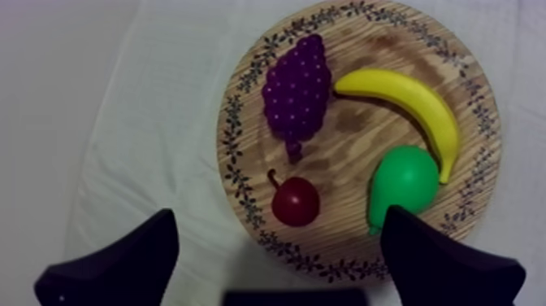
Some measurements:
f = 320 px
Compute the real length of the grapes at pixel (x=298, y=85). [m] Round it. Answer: I'd say 0.13 meters.
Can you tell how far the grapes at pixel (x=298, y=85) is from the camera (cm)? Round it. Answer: Somewhere near 31 centimeters.
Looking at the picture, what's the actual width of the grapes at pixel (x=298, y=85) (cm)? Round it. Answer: Somewhere near 7 centimeters.
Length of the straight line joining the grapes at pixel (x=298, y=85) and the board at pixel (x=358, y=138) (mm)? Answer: About 90 millimeters apart.
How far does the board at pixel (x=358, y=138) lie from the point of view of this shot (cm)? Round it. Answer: I'd estimate 34 centimeters.
